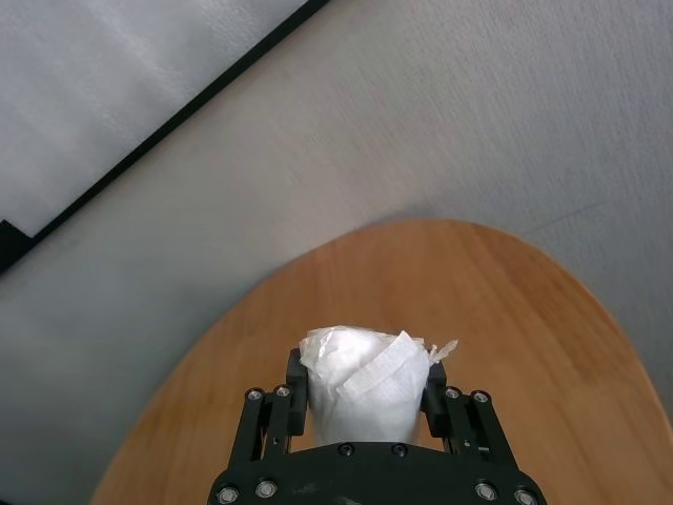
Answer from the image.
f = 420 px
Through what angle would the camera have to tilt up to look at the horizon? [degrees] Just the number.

28

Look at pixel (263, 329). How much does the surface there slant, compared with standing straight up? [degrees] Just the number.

90

